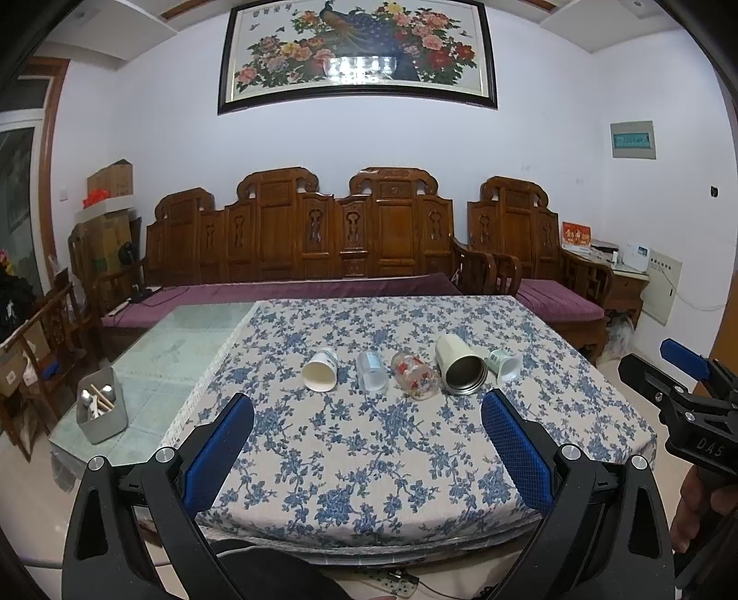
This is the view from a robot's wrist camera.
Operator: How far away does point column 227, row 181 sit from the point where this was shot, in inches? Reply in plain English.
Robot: From where the picture was taken, point column 227, row 181 is about 60 inches away.
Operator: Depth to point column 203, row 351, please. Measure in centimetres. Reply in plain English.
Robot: The camera is separated from point column 203, row 351 by 69 centimetres.
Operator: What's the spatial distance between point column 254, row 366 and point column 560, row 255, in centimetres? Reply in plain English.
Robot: The distance from point column 254, row 366 to point column 560, row 255 is 192 centimetres.
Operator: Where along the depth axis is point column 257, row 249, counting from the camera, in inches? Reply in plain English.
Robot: Point column 257, row 249 is at a depth of 63 inches.
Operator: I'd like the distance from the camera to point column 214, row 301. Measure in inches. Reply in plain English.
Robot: The range from the camera to point column 214, row 301 is 52 inches.
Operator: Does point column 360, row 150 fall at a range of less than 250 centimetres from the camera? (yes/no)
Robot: yes
